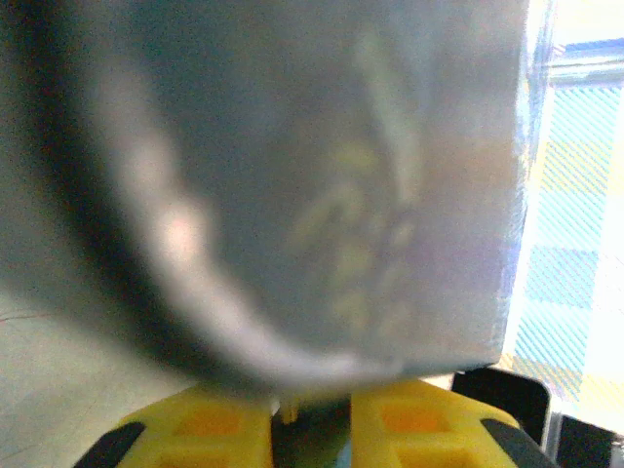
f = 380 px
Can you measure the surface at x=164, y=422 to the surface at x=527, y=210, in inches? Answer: 26.8 in.
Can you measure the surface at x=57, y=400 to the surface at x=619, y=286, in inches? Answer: 26.7 in.
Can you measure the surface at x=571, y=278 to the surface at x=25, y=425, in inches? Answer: 26.4 in.
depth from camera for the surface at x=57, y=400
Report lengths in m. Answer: 0.078 m.
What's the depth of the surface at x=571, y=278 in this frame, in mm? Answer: 567 mm.
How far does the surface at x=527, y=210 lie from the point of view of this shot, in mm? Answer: 619 mm.
